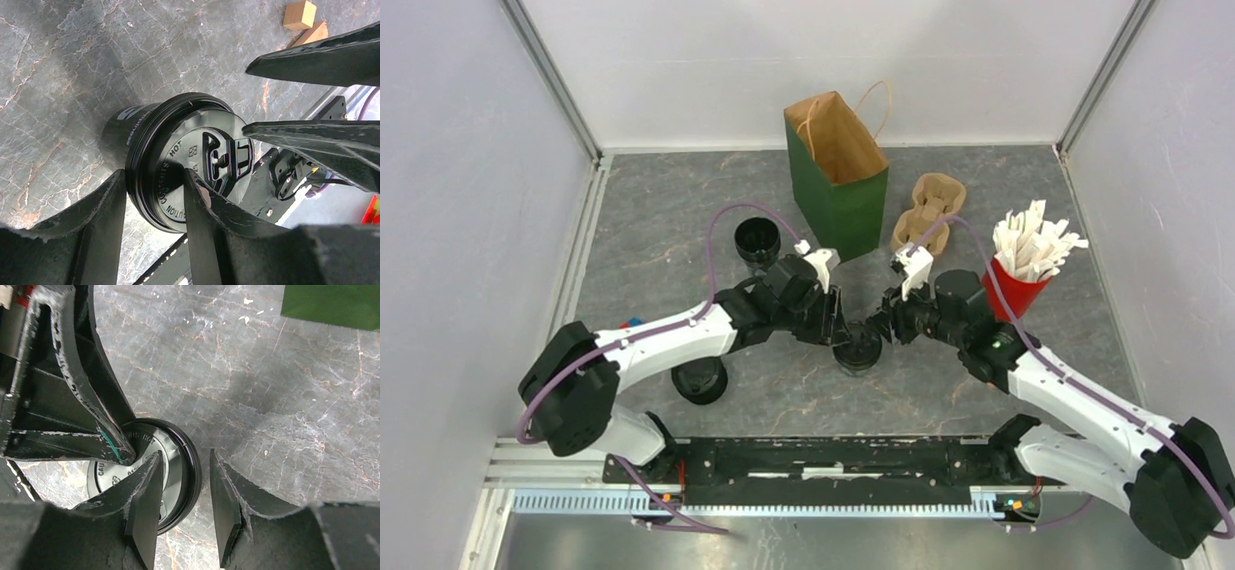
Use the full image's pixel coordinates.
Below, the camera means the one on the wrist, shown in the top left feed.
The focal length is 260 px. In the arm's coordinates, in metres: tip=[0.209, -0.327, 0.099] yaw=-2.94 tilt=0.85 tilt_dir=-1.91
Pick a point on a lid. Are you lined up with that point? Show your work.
Lid: pixel (198, 160)
Spot straight below the gripper: (153, 175)
Gap right in the image ≈ 0.026 m
Gap up in the image ≈ 0.007 m
Image right, in the arm's axes = (cos(yaw), sin(yaw)) = (cos(-2.94), sin(-2.94)) = (-0.980, -0.200)
Image up, in the arm's axes = (-sin(yaw), cos(yaw)) = (0.200, -0.980)
Move = gap right × image right + gap up × image up = 0.026 × (-0.980, -0.200) + 0.007 × (0.200, -0.980) = (-0.024, -0.012) m
Goal = tip + move = (0.209, -0.327) + (-0.024, -0.012) = (0.185, -0.339) m
Distance to move = √((-0.024)² + (-0.012)²) = 0.027 m
Lined up (within 0.02 m)? 0.027 ≥ 0.02, so no
